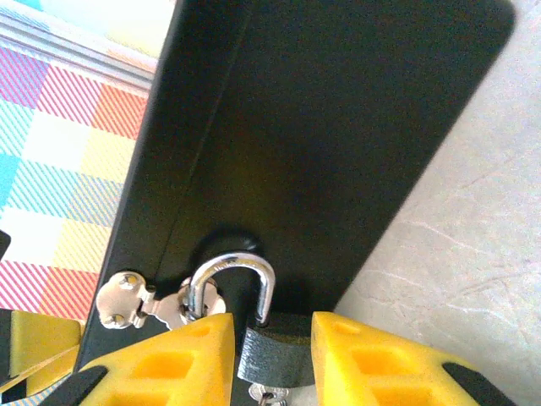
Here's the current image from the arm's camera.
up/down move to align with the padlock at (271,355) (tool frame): 1 inch down
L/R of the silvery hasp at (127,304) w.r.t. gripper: Left
